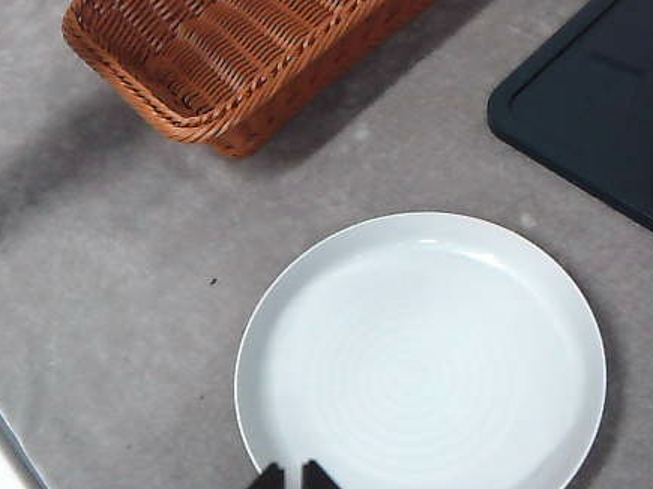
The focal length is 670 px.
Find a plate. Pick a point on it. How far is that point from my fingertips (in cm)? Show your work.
Where the fingertips would meet: pixel (294, 484), depth ≈ 12.3 cm
Plate: pixel (421, 383), depth ≈ 35.4 cm
Ahead = object depth - fingertip depth = 35.4 - 12.3 = 23.1 cm
Right of the fingertips ≈ 6.8 cm
Down from the fingertips ≈ 0.3 cm
Distance = √(ahead² + right² + down²) = √(23.1² + 6.8² + 0.3²) = 24.1 cm
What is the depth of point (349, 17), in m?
0.403
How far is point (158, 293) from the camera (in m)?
0.432
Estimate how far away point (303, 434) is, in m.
0.359
